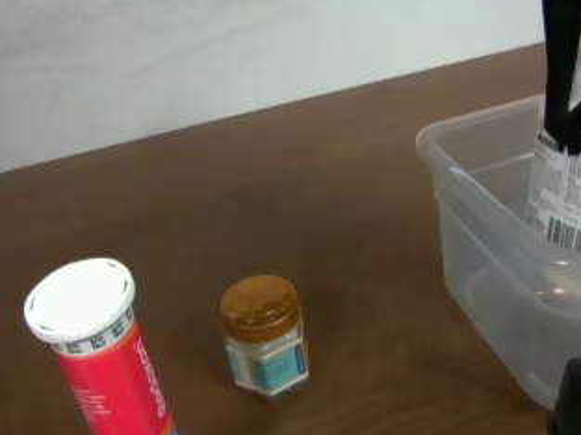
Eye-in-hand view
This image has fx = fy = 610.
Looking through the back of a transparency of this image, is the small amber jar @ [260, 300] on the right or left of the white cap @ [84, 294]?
Left
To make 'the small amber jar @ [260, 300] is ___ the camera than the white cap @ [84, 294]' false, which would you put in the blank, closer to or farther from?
Closer to
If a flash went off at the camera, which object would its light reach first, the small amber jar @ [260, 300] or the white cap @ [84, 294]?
The white cap
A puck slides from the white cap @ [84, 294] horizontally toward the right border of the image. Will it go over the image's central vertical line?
Yes
